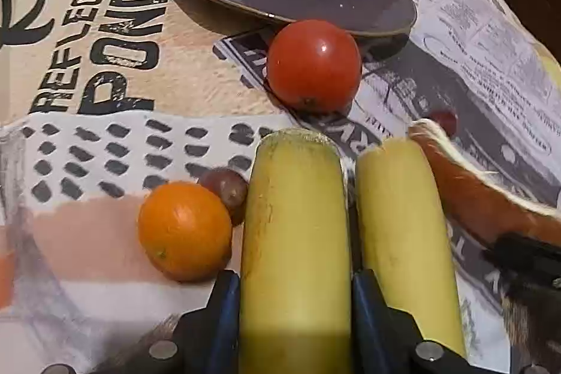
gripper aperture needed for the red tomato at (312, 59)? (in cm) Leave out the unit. 4.6
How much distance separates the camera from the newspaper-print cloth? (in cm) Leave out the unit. 16.3
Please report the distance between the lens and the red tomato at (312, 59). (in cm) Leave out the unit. 16.3
